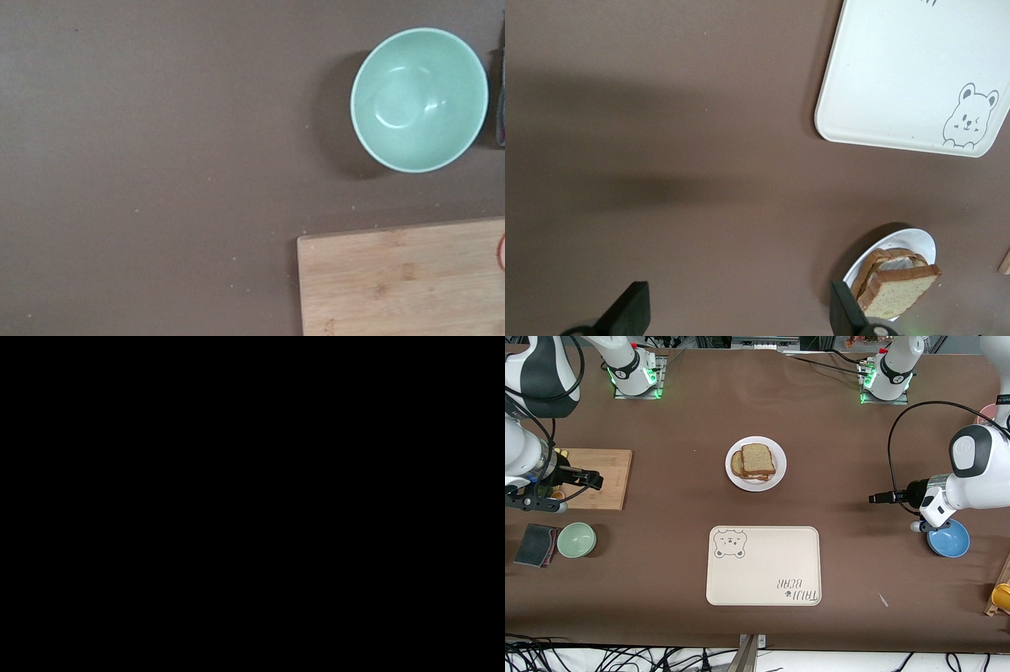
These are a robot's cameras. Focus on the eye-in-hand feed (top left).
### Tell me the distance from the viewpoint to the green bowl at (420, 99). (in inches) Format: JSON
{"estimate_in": 17.7}

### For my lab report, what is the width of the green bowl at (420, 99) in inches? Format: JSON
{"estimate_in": 4.6}

